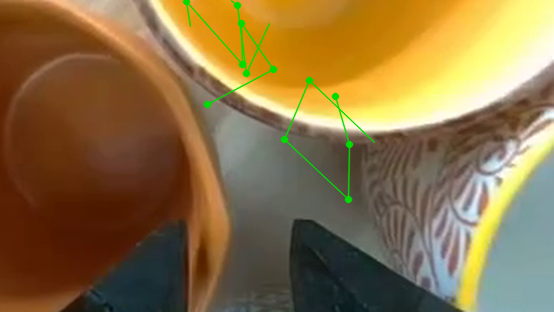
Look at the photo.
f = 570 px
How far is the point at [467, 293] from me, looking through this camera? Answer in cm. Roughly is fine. 10 centimeters
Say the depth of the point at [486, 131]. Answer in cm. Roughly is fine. 11 centimeters
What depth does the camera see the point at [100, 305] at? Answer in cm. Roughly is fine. 7 centimeters
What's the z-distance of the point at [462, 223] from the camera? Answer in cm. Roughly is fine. 10 centimeters
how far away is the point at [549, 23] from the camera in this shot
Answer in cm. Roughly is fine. 10 centimeters
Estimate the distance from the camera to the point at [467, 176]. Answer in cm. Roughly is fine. 11 centimeters
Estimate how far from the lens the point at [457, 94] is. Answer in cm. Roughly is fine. 10 centimeters
